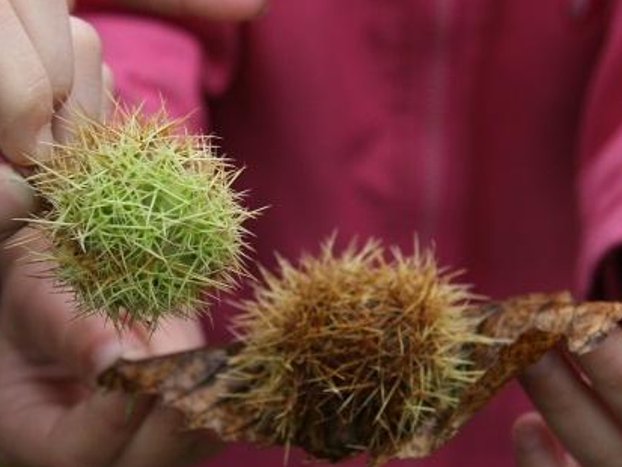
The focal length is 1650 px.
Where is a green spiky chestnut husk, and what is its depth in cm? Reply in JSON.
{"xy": [140, 219], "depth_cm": 35.0}
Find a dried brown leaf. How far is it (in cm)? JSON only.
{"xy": [493, 360], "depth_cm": 40.3}
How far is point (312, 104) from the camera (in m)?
0.540
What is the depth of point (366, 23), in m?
0.530
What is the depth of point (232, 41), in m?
0.540
